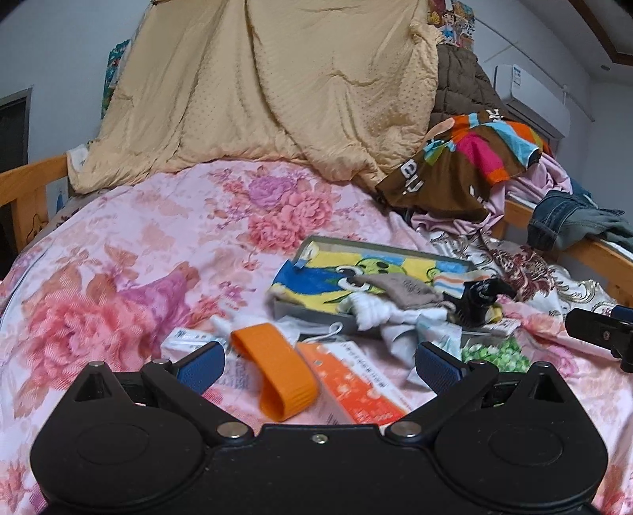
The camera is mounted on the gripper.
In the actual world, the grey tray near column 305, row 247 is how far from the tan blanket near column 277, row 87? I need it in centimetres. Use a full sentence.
The distance separating the grey tray near column 305, row 247 and the tan blanket near column 277, row 87 is roughly 67.5 centimeters.
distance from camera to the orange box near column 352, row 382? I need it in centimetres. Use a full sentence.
The camera sees the orange box near column 352, row 382 at a depth of 25.9 centimeters.
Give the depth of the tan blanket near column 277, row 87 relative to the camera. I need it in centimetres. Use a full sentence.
In this image, the depth of the tan blanket near column 277, row 87 is roughly 87.6 centimeters.
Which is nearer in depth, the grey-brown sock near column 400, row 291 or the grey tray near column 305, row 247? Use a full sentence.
In this photo, of the grey-brown sock near column 400, row 291 and the grey tray near column 305, row 247, the one closer to the camera is the grey-brown sock.
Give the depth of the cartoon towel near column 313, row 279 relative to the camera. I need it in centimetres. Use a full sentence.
The z-distance from the camera to the cartoon towel near column 313, row 279 is 51.3 centimeters.
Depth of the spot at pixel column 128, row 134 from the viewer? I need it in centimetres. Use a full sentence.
Measured from the camera, the spot at pixel column 128, row 134 is 75.2 centimeters away.
